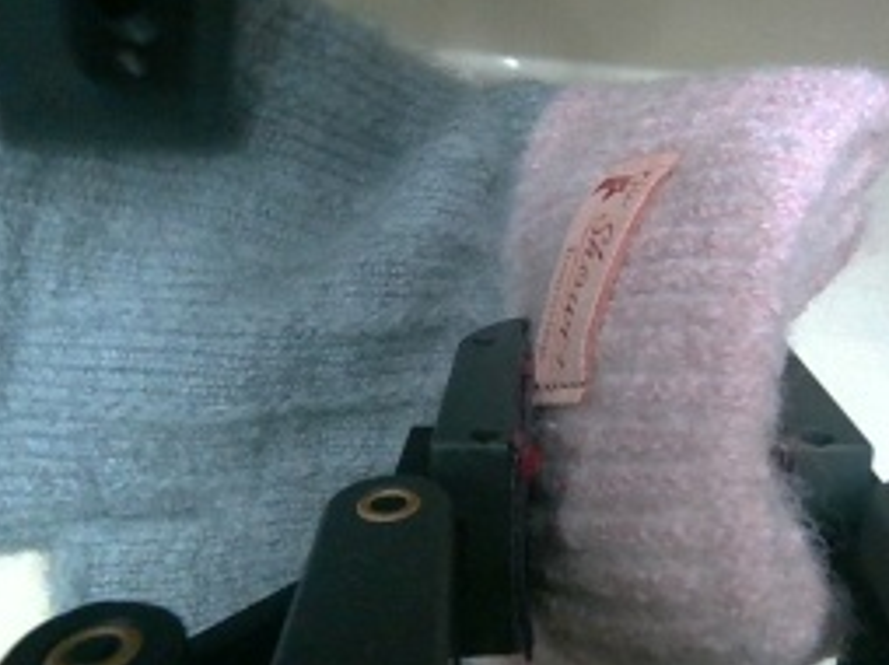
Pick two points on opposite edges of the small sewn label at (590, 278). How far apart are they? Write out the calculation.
True size: about 3.5 cm
Opposite edges: (541, 403), (637, 159)
Apparent size = sqrt((637 - 541)^2 + (403 - 159)^2) = 262 px
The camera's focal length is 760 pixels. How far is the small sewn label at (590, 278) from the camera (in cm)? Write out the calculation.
Depth = focal length * true size / apparent size = 760 * 3.5 / 262 = 10.2 cm
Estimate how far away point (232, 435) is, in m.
0.110
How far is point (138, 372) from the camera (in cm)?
10.6
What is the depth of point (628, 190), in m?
0.097
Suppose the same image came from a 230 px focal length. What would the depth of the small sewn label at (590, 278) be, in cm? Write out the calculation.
Depth = focal length * true size / apparent size = 230 * 3.5 / 262 = 3.1 cm
